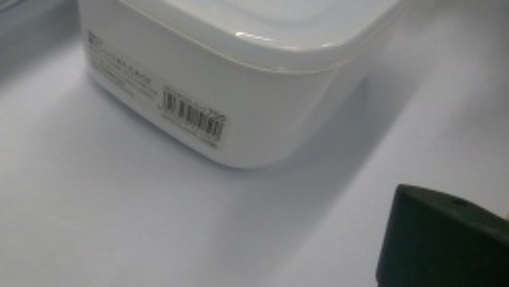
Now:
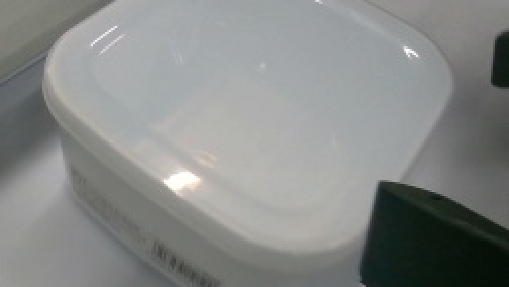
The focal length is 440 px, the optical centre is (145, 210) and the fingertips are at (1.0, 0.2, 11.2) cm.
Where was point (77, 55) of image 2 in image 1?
out of view
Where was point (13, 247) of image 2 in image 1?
[33, 137]
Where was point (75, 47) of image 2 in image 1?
out of view
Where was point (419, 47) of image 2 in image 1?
out of view
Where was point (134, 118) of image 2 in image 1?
out of view
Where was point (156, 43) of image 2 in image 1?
out of view
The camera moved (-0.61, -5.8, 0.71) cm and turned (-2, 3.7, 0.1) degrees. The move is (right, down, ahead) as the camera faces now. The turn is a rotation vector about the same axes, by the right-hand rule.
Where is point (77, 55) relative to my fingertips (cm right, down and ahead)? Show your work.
Same point in image 1: out of view, so can't triangulate
Depth by eye ≈ 14.3 cm
Right of the camera = (x - centre x) × depth / focal length = (77 - 145) × 14.3 / 440 = -2.2 cm
Down from the camera = (y - centre y) × depth / focal length = (55 - 210) × 14.3 / 440 = -5.0 cm
From the fingertips = (right, down, depth) - fingertips = (-2.2, -5.0, 14.3) - (1.0, 0.2, 11.2) = (-3.2, -5.2, 3.1) cm
Between the fingers? no
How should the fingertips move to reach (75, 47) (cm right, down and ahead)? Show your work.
Same point in image 1: out of view, so can't triangulate
Depth by eye ≈ 14.4 cm
Right of the camera = (x - centre x) × depth / focal length = (75 - 145) × 14.4 / 440 = -2.3 cm
Down from the camera = (y - centre y) × depth / focal length = (47 - 210) × 14.4 / 440 = -5.3 cm
From the fingertips = (right, down, depth) - fingertips = (-2.3, -5.3, 14.4) - (1.0, 0.2, 11.2) = (-3.3, -5.5, 3.2) cm
Between the fingers? no
